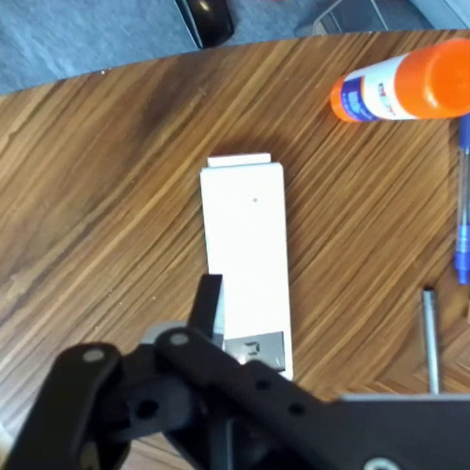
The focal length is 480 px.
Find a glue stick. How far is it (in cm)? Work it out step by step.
Position in the image: (427, 83)
Endpoints: (401, 55), (420, 118)
Size in pixels = √((420 − 401)² + (118 − 55)²) = 66 px
Real size ≈ 2.6 cm
Distance = focal length × real size / size in pixels = 480 × 2.6 / 66 = 18.9 cm
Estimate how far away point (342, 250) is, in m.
0.289
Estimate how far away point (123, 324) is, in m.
0.272
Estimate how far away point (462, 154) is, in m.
0.286
